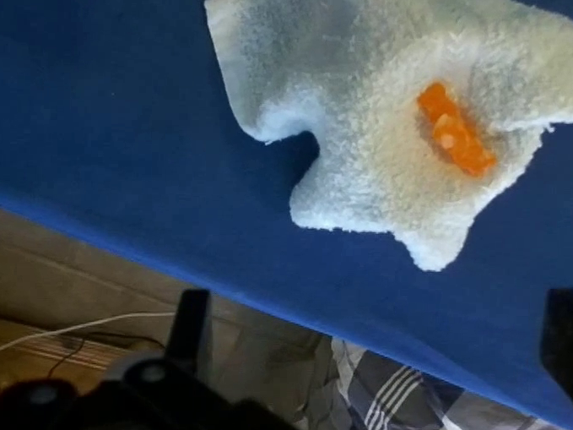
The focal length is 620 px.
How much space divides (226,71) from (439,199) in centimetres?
14.4

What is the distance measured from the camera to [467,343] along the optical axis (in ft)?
1.426

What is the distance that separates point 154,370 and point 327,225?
0.663 ft

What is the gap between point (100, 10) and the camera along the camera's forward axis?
0.327 meters

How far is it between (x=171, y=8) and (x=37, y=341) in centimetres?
125.4

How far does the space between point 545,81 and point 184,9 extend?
0.186 metres

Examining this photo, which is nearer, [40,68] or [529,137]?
[529,137]

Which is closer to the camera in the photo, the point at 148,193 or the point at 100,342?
the point at 148,193

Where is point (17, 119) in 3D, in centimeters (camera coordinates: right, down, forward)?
(-15.3, -5.4, 34.8)

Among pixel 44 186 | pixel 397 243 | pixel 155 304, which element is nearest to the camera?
pixel 44 186

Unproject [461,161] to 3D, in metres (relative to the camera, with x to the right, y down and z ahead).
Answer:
(0.070, -0.021, 0.253)

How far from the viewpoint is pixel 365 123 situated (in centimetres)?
24.6

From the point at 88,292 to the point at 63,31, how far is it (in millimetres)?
1197

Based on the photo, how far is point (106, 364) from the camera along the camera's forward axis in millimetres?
1412

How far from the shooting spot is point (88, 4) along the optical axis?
325mm

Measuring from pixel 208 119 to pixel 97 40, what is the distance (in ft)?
0.237

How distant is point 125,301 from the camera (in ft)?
4.767

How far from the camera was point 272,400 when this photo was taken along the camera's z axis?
1587 mm

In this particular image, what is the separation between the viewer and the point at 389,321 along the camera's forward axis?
0.423 meters

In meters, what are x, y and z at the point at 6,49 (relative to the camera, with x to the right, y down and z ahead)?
(-0.151, -0.089, 0.332)

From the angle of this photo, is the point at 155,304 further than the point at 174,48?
Yes

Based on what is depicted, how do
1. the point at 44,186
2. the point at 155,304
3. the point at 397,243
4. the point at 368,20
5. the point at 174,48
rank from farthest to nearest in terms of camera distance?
the point at 155,304, the point at 397,243, the point at 44,186, the point at 174,48, the point at 368,20

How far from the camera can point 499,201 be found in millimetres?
387
